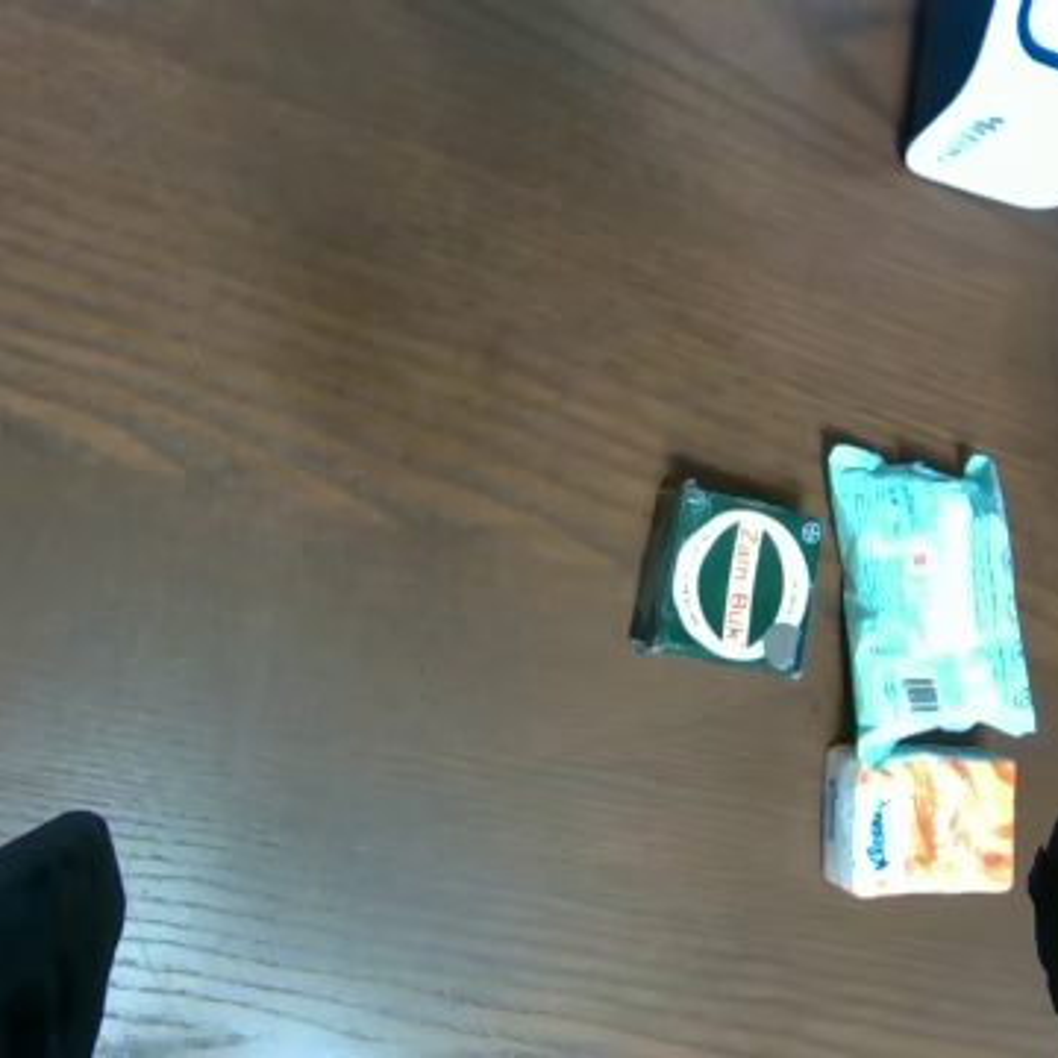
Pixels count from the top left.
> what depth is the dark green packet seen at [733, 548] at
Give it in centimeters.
approximately 35.8cm
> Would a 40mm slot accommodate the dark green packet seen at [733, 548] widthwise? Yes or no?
no
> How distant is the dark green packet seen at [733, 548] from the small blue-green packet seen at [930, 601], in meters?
approximately 0.084m
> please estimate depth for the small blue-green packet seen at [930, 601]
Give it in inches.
approximately 14.7in
